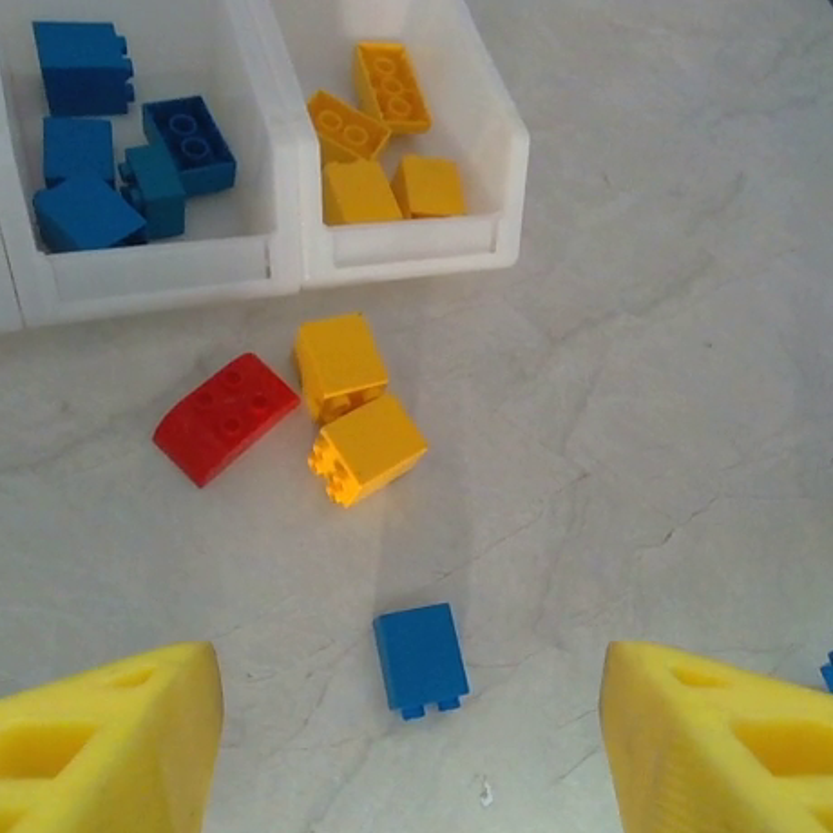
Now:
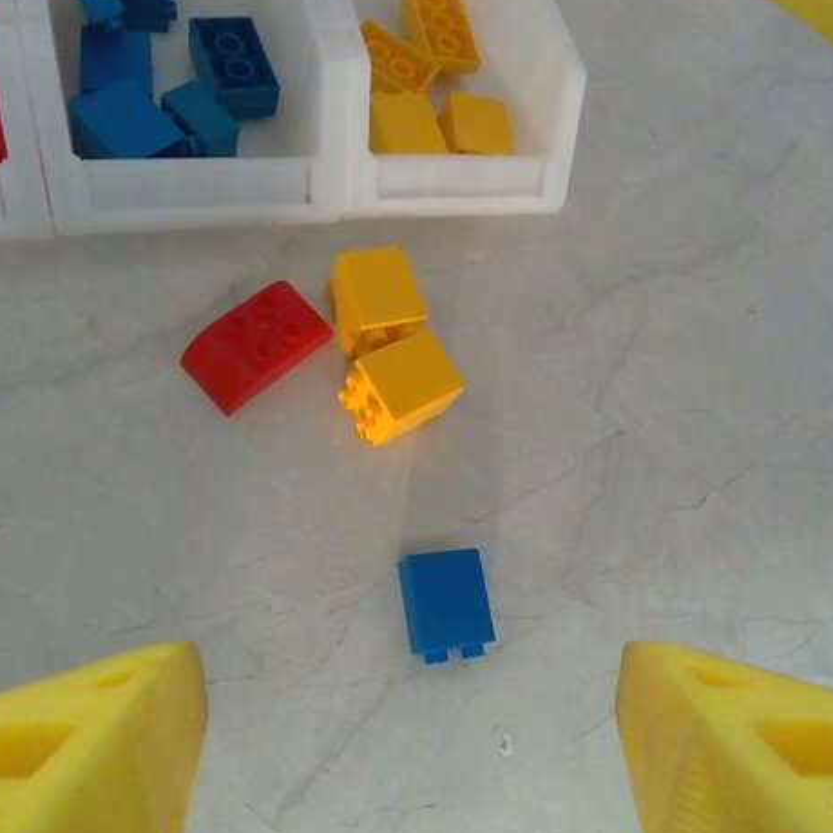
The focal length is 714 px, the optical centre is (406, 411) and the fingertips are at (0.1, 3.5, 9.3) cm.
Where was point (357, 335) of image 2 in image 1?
[322, 402]
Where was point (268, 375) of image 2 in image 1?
[238, 447]
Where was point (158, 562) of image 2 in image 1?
[139, 638]
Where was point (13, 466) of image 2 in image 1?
out of view
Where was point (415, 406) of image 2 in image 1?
[380, 470]
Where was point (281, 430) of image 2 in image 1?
[253, 498]
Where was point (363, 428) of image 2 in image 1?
[332, 492]
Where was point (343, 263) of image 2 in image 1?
[305, 333]
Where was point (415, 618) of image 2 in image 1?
[391, 675]
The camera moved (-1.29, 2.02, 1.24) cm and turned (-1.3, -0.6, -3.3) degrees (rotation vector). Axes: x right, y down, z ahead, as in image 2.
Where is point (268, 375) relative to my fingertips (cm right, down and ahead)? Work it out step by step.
Match in image 1: (238, 447)
Lens distortion: small
With the camera's turn undone = (238, 447) rotated by (1.3, 0.6, 3.3) degrees = (245, 421)
Shift in y = 421 - 375 = 46 px
Pixels from centre = 421 - 411 = 10 px
Depth = (focal length * move down - pixels from centre * move ahead) / shift = (714 * 2.02 - 10 * 1.24) / 46 = (1442.28 - 12.4) / 46 = 1429.88 / 46 = 31.1 cm
Right of the camera = (x - centre x) * depth / focal length = (268 - 406) * 31.1 / 714 = -6.0 cm
Down from the camera = (y - centre y) * depth / focal length = (375 - 411) * 31.1 / 714 = -1.6 cm
Offset = (right, down, depth) - fingertips = (-6.0, -1.6, 31.1) - (0.1, 3.5, 9.3) = (-6.1, -5.1, 21.8) cm
Is that point where the fingertips would close? no
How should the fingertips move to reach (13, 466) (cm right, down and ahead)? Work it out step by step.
Match in image 1: out of view, so can't triangulate
Depth by eye ~ 27.2 cm
Right of the camera = (x - centre x) * depth / focal length = (13 - 406) * 27.2 / 714 = -15.0 cm
Down from the camera = (y - centre y) * depth / focal length = (466 - 411) * 27.2 / 714 = 2.1 cm
Offset = (right, down, depth) - fingertips = (-15.0, 2.1, 27.2) - (0.1, 3.5, 9.3) = (-15.1, -1.4, 17.9) cm
Is that point where the fingertips would close? no
